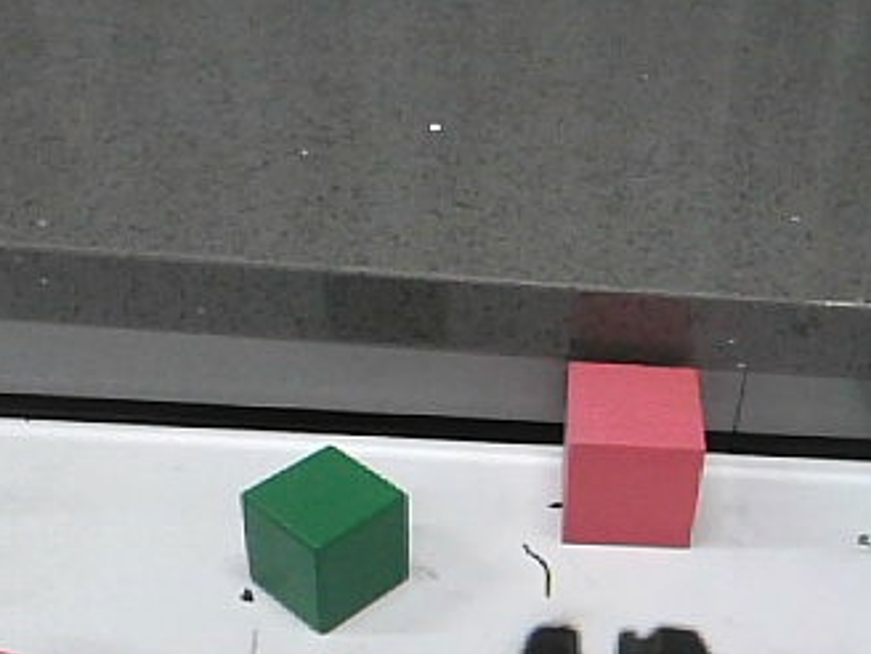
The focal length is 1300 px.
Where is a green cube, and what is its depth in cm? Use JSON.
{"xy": [322, 522], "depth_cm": 51.9}
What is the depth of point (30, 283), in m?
0.585
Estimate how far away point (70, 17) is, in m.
0.766
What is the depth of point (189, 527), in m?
0.578
